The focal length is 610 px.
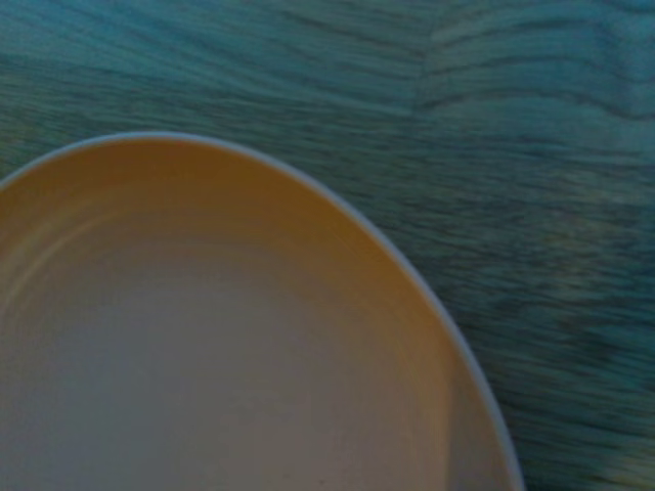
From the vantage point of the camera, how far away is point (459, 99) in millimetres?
140

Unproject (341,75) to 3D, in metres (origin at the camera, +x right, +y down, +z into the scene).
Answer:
(0.001, -0.043, 0.151)

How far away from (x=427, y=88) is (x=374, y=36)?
0.02 metres

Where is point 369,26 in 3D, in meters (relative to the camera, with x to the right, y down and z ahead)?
(0.008, -0.054, 0.148)

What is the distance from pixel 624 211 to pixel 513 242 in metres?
0.02

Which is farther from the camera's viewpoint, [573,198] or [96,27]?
[96,27]

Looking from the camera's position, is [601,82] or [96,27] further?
[96,27]

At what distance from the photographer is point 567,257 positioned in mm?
131

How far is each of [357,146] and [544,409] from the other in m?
0.07

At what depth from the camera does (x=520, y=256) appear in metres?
0.13

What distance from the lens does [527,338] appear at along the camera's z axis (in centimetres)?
13.3

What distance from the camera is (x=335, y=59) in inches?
5.97

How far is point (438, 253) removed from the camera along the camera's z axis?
140mm

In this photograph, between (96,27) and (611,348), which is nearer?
(611,348)

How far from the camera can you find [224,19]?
16.4 cm

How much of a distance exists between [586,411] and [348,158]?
0.08m

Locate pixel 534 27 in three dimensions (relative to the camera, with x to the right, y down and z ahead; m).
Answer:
(0.043, -0.048, 0.135)

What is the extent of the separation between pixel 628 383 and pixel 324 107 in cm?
9.2

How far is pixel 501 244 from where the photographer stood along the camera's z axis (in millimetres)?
135

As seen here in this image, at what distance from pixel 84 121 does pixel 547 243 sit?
132 mm

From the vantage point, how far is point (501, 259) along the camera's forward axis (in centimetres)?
13.5
